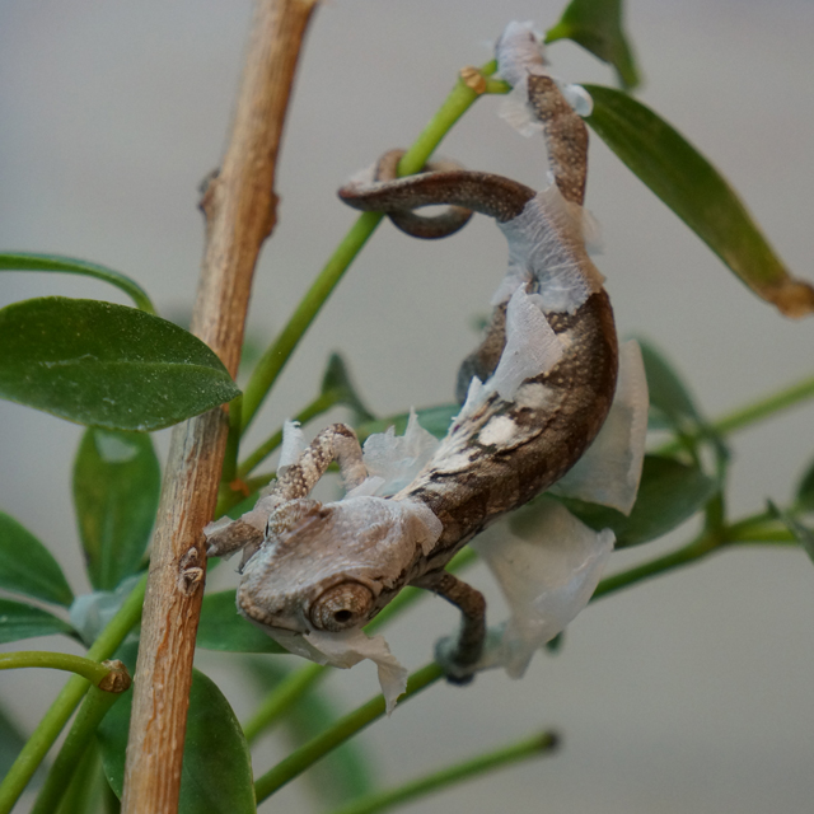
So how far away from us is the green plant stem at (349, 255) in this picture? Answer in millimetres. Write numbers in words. One hundred forty-two millimetres
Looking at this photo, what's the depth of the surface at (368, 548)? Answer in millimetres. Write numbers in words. One hundred twenty-two millimetres
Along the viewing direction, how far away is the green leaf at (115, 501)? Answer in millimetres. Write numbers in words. One hundred fifty-five millimetres
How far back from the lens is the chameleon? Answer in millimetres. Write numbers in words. One hundred thirty-seven millimetres
